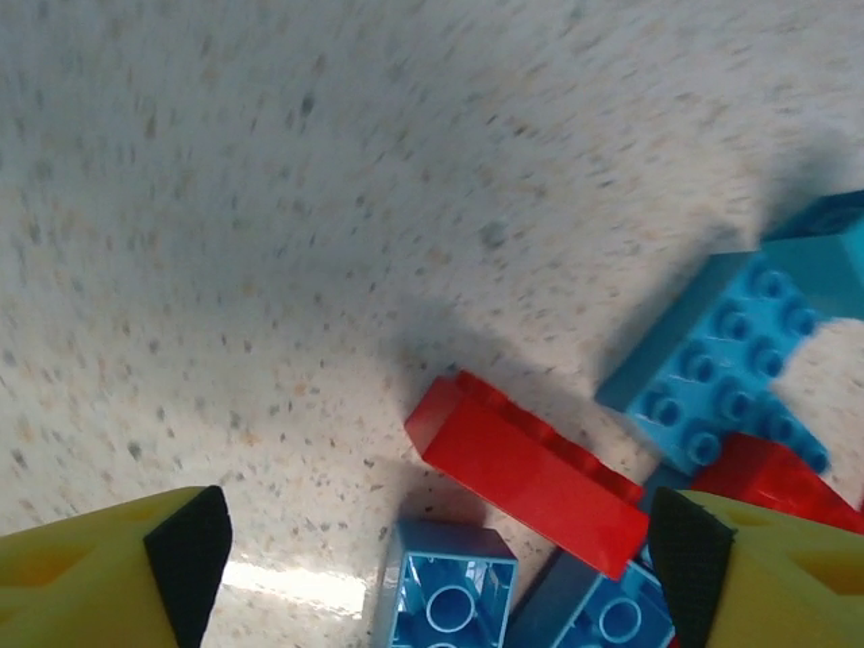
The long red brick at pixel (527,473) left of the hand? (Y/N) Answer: N
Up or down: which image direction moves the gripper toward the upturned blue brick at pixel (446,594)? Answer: down
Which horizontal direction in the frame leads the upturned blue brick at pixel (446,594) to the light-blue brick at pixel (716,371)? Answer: right
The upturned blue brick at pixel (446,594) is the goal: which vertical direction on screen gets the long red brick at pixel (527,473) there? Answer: down
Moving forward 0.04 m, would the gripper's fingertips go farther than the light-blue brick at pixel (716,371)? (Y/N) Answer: N
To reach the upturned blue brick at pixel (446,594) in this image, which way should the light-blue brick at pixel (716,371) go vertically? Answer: down
